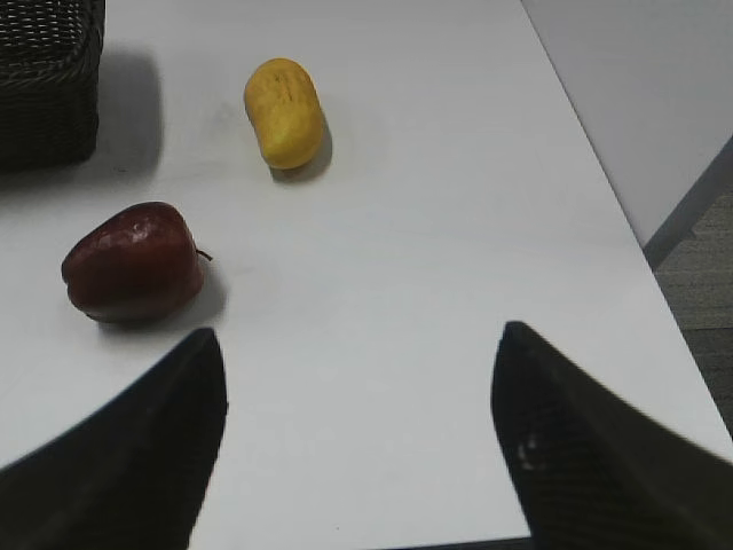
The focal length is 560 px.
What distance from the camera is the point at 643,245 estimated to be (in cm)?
41.3

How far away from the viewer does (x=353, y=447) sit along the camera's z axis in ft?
1.044

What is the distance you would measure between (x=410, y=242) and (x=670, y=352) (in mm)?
181

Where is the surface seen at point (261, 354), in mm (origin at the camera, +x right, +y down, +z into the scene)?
(-68, 63, 354)

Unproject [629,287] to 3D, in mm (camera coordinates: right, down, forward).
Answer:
(176, 22, 384)

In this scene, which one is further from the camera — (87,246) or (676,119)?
(676,119)

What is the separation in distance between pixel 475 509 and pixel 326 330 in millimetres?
136

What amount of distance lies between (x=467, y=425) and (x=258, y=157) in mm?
266

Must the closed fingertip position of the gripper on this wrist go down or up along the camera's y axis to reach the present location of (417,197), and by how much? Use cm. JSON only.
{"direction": "up", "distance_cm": 6.9}

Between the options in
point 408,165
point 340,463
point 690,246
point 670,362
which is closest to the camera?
point 340,463

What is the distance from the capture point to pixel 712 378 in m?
1.137

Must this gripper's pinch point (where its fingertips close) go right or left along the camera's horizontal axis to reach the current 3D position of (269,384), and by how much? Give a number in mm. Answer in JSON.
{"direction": "left", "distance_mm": 59}

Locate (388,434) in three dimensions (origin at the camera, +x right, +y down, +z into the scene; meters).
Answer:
(0.011, 0.103, 0.322)

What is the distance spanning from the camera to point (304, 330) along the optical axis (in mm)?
364

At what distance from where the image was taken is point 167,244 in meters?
0.331

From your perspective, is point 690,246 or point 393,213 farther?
point 690,246

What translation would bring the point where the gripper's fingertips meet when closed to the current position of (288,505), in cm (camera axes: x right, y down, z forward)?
(-4.2, 10.8, 17.9)

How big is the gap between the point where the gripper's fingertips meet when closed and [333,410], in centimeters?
22.2

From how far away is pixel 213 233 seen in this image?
411 mm

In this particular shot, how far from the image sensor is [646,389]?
13.33 inches

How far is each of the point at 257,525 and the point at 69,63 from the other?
12.17 inches

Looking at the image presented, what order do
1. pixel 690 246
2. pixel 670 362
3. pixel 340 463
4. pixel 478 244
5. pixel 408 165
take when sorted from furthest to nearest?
pixel 690 246
pixel 408 165
pixel 478 244
pixel 670 362
pixel 340 463

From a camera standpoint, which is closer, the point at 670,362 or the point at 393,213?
the point at 670,362

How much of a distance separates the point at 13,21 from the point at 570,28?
0.491 meters

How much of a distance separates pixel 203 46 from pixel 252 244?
248 millimetres

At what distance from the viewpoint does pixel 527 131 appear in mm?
482

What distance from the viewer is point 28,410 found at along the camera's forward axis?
0.332 m
